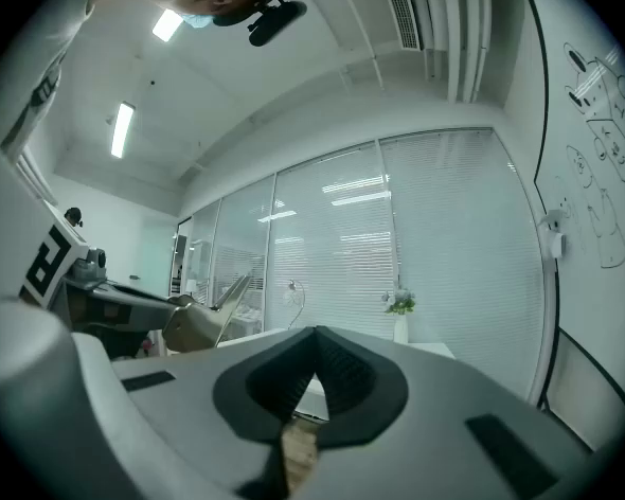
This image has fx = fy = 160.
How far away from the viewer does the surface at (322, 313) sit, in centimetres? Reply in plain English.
From the viewpoint of this photo, the surface at (322, 313) is 114.0 cm away.

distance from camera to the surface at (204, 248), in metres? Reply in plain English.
The distance between the lens and the surface at (204, 248) is 2.207 m.

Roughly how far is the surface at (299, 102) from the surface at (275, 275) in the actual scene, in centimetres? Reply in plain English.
The distance of the surface at (299, 102) from the surface at (275, 275) is about 236.7 cm.

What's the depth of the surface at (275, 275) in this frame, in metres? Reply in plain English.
Along the camera's viewing axis, the surface at (275, 275) is 1.410 m out.

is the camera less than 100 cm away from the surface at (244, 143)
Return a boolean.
False

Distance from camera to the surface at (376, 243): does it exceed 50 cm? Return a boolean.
True

